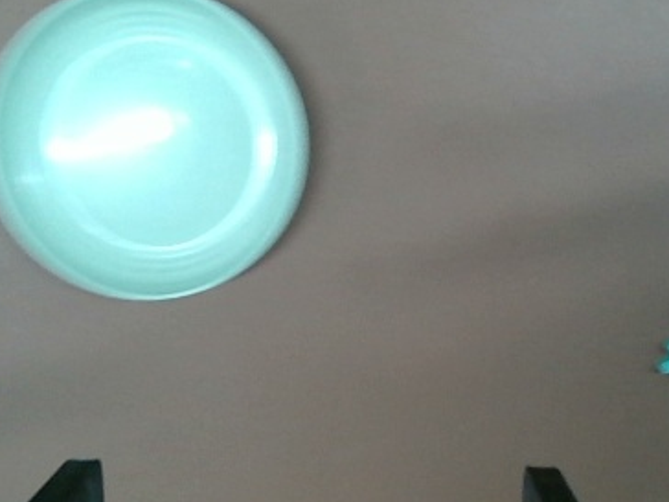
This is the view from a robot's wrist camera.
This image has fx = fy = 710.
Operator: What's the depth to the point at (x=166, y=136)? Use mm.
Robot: It's roughly 473 mm from the lens.
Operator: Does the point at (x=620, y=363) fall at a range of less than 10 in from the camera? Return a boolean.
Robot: False
